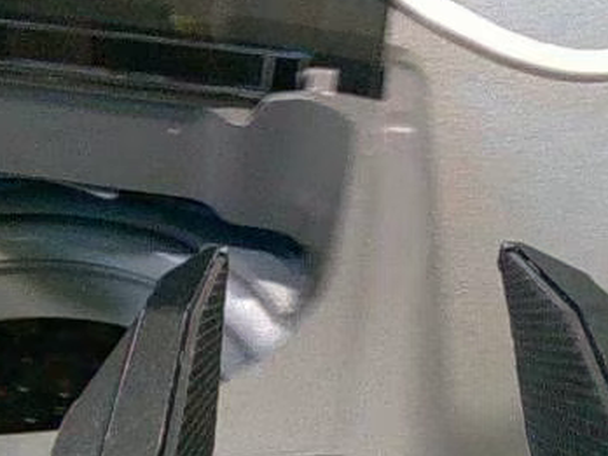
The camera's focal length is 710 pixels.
When you look at this photo, can you tell me which of the two, the surface at <318, 311> or the surface at <346, 395>, is positioned farther away from the camera that took it? Use a full sentence. -> As for the surface at <318, 311> and the surface at <346, 395>, the farther away is the surface at <318, 311>.
Check whether the distance from the camera to the surface at <353, 301> exceeds 500 mm. -> No
Depth reading at the surface at <184, 334>? Use a full sentence. -> The range from the camera to the surface at <184, 334> is 86 mm.
Please report the distance between the lens and the surface at <558, 320>. Use a full sentence. -> The camera sees the surface at <558, 320> at a depth of 91 mm.
Please report the distance between the lens and the surface at <56, 35>. Use a full sentence. -> The z-distance from the camera to the surface at <56, 35> is 426 mm.
